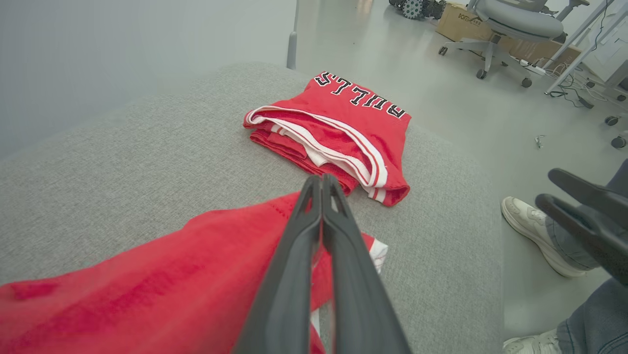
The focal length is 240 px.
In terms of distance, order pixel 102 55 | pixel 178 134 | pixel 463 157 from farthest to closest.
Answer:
pixel 102 55
pixel 463 157
pixel 178 134

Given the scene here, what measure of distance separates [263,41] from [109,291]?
864 millimetres

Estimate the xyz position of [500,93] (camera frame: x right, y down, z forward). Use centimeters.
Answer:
(129.9, -52.7, 163.0)

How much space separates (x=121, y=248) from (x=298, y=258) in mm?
168

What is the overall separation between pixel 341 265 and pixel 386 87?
5.115 ft

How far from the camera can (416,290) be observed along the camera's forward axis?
194mm

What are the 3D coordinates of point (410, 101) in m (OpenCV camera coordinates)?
(0.558, -0.389, 1.369)

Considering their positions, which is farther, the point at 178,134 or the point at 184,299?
the point at 178,134

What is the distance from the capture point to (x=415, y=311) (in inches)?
7.22

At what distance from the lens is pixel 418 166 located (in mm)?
306

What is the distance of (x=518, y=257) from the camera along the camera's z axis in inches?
26.63

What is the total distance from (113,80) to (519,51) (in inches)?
111.34

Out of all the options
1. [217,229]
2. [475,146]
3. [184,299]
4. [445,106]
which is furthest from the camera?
[445,106]

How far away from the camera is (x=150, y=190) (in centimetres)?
20.4

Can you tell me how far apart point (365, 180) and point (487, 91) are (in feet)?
6.12

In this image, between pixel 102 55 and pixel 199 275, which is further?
pixel 102 55

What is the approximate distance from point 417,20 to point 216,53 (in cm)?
292.2

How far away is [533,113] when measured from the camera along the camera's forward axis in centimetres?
149.3

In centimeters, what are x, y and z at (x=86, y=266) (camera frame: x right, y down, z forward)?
(-15.2, 6.5, 15.3)

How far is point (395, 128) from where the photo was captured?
0.998 feet

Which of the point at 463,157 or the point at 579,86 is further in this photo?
the point at 579,86

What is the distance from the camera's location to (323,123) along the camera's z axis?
28.3cm

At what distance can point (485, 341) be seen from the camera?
18.6 centimetres
